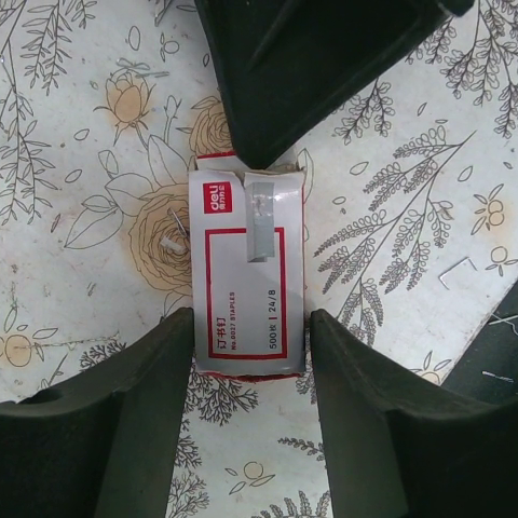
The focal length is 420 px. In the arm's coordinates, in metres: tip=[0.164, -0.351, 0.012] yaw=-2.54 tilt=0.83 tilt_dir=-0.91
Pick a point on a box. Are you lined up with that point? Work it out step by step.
Box: pixel (247, 215)
Spot straight below the gripper: (250, 316)
Error right in the image ≈ 0.000 m
Error up in the image ≈ 0.035 m
Image right, in the arm's axes = (cos(yaw), sin(yaw)) = (cos(-2.54), sin(-2.54)) = (-0.824, -0.566)
Image up, in the arm's axes = (-sin(yaw), cos(yaw)) = (0.566, -0.824)
Move = error right * image right + error up * image up = 0.000 * (-0.824, -0.566) + 0.035 * (0.566, -0.824) = (0.020, -0.029) m
Goal = tip + move = (0.164, -0.351) + (0.020, -0.029) = (0.184, -0.380) m
Length of the move = sqrt(0.020^2 + (-0.029)^2) = 0.035 m
Lined up (within 0.02 m)? 0.035 >= 0.02, so no
